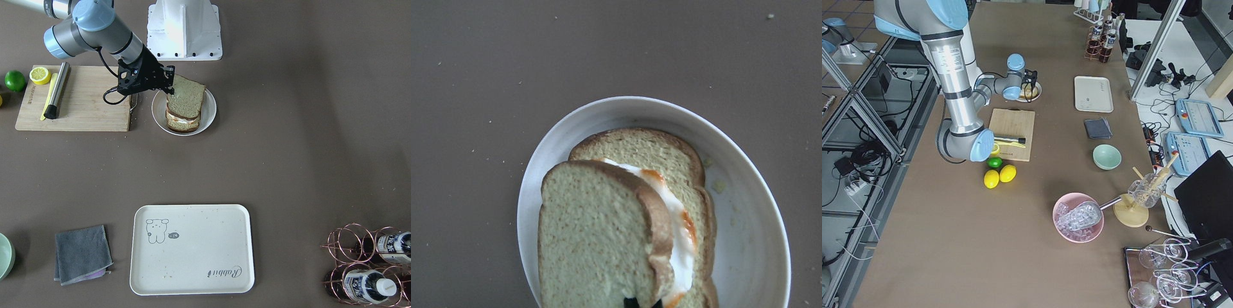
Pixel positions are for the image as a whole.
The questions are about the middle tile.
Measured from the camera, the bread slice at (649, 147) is 7.9 in away.
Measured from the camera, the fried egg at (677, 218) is 7.2 in away.
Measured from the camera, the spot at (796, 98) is 6.9 in away.
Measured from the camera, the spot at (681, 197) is 7.5 in away.
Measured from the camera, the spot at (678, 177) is 7.5 in away.
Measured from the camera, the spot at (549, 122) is 10.6 in away.
